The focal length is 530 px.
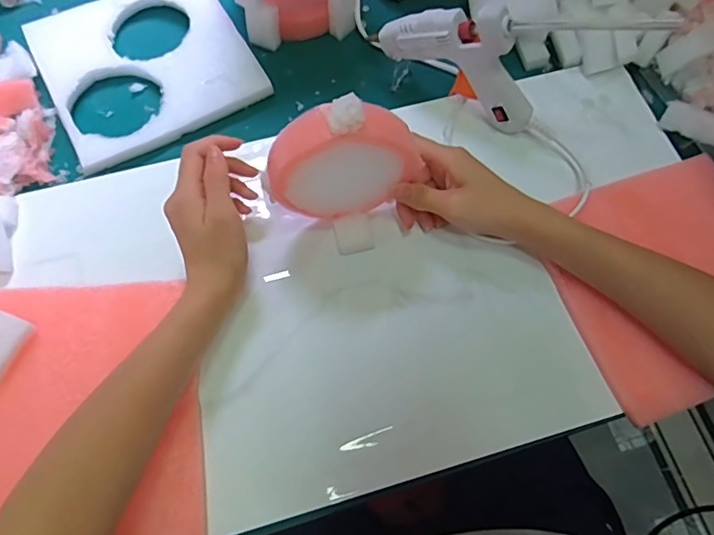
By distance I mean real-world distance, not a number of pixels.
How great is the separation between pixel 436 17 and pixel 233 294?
263 mm

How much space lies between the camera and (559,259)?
388 millimetres

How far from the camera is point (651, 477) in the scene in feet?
3.492

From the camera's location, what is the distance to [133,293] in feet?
1.281

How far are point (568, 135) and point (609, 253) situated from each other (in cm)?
15.6

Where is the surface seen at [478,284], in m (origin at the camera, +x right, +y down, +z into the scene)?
(0.094, 0.013, 0.415)

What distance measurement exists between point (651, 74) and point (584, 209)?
0.170 meters

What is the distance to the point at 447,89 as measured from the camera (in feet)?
1.608

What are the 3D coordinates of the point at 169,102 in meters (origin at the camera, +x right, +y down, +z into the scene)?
(-0.167, -0.147, 0.476)

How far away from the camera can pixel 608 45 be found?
0.470m

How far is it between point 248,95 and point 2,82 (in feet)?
0.712

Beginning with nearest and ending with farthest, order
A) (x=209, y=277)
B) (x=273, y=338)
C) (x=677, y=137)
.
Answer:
(x=209, y=277) < (x=273, y=338) < (x=677, y=137)

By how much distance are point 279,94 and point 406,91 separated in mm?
119

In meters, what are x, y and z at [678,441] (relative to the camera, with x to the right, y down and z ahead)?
(0.645, 0.349, 1.073)

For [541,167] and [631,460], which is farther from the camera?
[631,460]

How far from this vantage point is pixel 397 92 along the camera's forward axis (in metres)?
0.501

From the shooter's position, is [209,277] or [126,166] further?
[126,166]

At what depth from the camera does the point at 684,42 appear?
1.541 feet

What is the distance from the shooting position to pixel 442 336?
412mm

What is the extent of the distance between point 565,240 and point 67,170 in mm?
413

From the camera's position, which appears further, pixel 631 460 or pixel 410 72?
pixel 631 460

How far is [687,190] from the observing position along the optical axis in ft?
1.424

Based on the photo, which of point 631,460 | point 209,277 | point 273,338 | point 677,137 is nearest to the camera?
point 209,277
